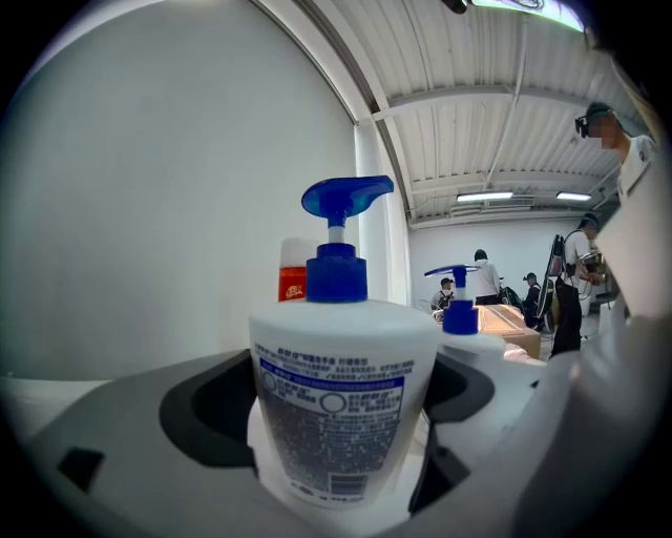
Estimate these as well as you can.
Query: What's the depth to the spot at pixel x=245, y=369 (mm)? A rough figure will do. Answer in JSON.
Result: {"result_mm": 68}
Query: 920 mm — is the spot at pixel x=456, y=153 closer than that to the camera? Answer in JSON.
Result: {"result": false}
Query: I want to know how far the spot at pixel x=282, y=197 is from the camera. (Unit: mm) A rough figure will do. Answer in JSON.
Result: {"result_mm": 438}
Query: From the camera, how far is the spot at pixel x=398, y=262 (mm)? A rough figure will do. Answer in JSON.
Result: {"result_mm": 1908}
